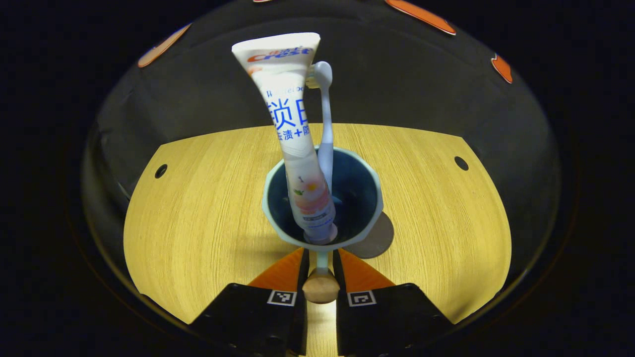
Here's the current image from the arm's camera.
### Calculate the distance from the surface at (213,255) to the surface at (217,267). Tell me briefly.
I get 28 mm.

### Could you figure out which of the surface at (188,123) and the surface at (213,255) is farther away? Tell me briefly.
The more distant is the surface at (188,123).

### Quick one: depth of the surface at (249,182)? Tell me briefly.
About 309 mm.

### Give the depth of the surface at (342,85) relative to the camera. Tell me briefly.
Approximately 234 mm.

### How far apart, point to point, are the surface at (227,242) and the surface at (249,182)? Tell me briefly.
The distance is about 145 mm.

### How far off is the surface at (264,230) from whoever took this picture? Tell me briefly.
That's 247 mm.

